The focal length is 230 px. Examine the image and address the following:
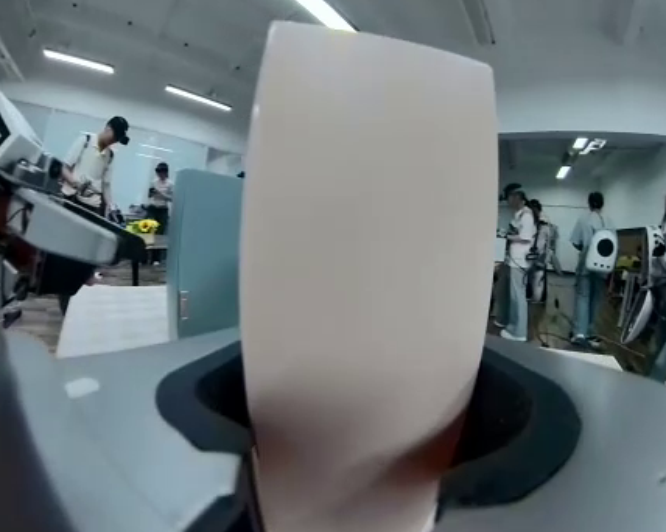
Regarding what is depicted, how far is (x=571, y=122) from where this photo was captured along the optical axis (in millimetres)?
1279

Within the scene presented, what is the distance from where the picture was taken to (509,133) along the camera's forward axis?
5.700 feet

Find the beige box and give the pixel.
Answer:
(366, 255)

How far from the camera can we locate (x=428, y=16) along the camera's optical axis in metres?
1.600

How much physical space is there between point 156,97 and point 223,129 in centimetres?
160.0

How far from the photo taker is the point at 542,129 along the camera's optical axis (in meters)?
1.498

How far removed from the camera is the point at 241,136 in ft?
16.018

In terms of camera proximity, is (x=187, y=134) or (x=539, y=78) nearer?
(x=539, y=78)

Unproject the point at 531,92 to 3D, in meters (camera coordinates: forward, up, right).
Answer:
(1.469, 1.686, 2.021)

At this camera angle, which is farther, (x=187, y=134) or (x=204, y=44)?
(x=187, y=134)

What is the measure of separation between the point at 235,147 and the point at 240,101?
1.077 meters

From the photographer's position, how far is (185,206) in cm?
24.4

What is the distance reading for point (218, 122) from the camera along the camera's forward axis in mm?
4425

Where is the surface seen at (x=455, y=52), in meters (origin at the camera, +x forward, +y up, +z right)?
(1.865, 2.543, 1.449)

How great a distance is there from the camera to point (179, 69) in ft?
10.451

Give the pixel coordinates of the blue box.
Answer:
(204, 271)

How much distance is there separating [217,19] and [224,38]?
1.388 feet

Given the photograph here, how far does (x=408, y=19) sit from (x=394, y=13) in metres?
0.193
